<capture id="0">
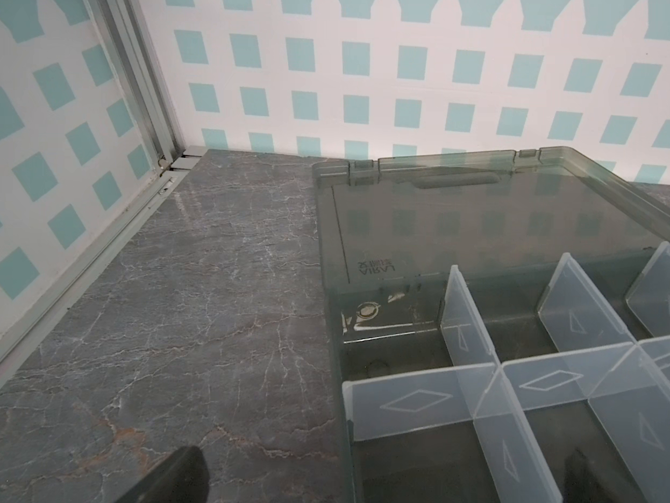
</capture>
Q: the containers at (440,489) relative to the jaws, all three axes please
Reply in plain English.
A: The containers at (440,489) is 3.1 centimeters right, 8.7 centimeters down and 5.3 centimeters forward.
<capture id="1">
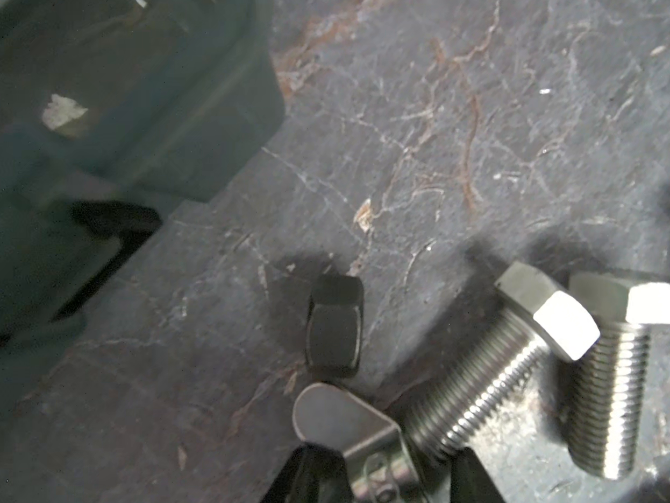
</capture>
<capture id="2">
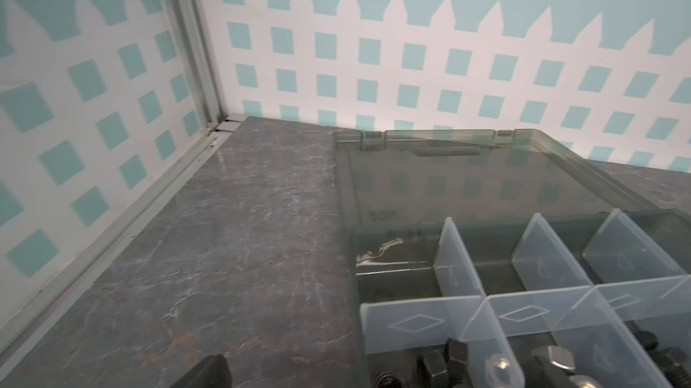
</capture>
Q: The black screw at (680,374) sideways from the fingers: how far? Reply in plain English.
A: Estimate: 19.8 centimeters right.
